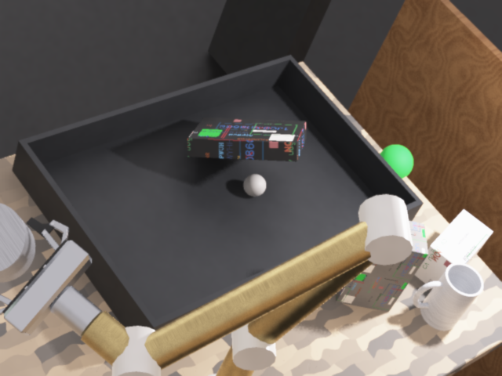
Question: Please report the distance between the lens and the ball near 254,185.
a) 1.24 m
b) 1.98 m
Answer: b

Question: Need the farther of the surface at 201,155 and the surface at 121,66 from the camera.
a) the surface at 201,155
b) the surface at 121,66
Answer: b

Question: Say the depth of the surface at 457,265.
a) 1.13 m
b) 3.22 m
c) 0.67 m
d) 1.91 m
Answer: d

